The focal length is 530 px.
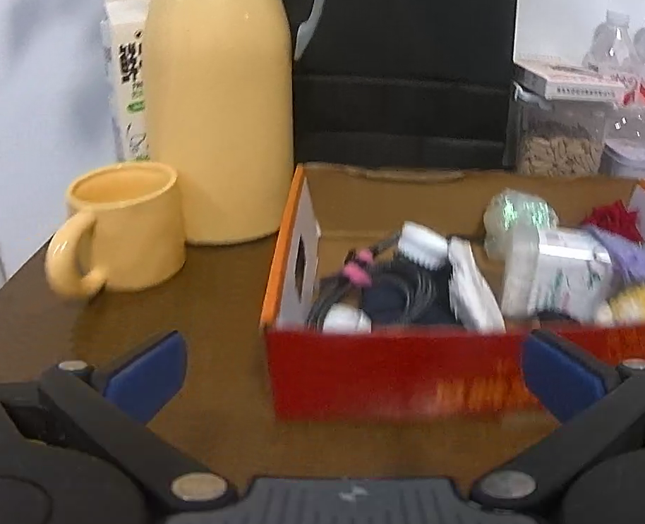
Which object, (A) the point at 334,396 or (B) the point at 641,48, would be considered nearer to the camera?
(A) the point at 334,396

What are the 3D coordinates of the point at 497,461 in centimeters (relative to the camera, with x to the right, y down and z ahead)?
(9.3, 11.1, 26.2)

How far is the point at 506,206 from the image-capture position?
16.41 inches

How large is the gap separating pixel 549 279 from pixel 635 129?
1.324 ft

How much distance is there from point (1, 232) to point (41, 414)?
91.3cm

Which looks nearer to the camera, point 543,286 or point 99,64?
point 543,286

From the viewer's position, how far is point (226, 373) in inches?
13.01

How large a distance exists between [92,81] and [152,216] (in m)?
0.41

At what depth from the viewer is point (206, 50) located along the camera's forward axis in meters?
0.39

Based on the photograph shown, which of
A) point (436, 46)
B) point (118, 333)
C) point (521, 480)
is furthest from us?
point (436, 46)

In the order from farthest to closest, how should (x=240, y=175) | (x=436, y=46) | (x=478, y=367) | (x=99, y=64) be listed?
(x=99, y=64), (x=436, y=46), (x=240, y=175), (x=478, y=367)

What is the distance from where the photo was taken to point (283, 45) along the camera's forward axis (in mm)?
430

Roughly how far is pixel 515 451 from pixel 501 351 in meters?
0.06

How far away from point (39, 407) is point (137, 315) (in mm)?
308

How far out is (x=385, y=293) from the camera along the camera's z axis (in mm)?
358

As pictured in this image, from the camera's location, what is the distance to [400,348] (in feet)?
0.84

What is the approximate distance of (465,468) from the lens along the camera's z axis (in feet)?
0.85

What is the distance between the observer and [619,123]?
0.59m

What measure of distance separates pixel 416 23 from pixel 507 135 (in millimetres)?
172

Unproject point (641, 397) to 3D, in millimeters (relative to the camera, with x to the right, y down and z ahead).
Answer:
(56, 26, 79)

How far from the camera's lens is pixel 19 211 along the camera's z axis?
2.628 feet

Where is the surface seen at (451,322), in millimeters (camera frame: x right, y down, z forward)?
(77, 38, 312)
